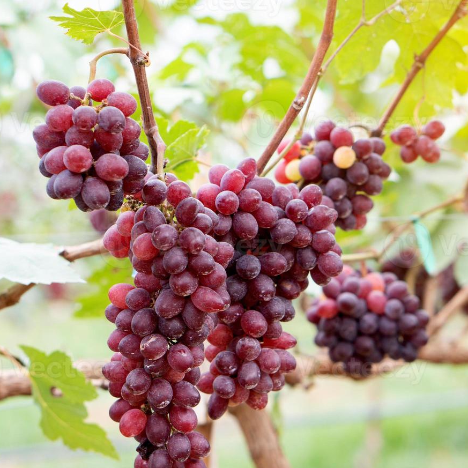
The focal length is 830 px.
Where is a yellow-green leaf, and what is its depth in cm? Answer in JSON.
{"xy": [65, 402], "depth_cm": 68.7}
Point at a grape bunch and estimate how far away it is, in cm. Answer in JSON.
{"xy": [164, 325], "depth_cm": 51.2}
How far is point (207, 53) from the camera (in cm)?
101.3
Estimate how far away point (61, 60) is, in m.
0.956
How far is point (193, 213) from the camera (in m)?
0.501
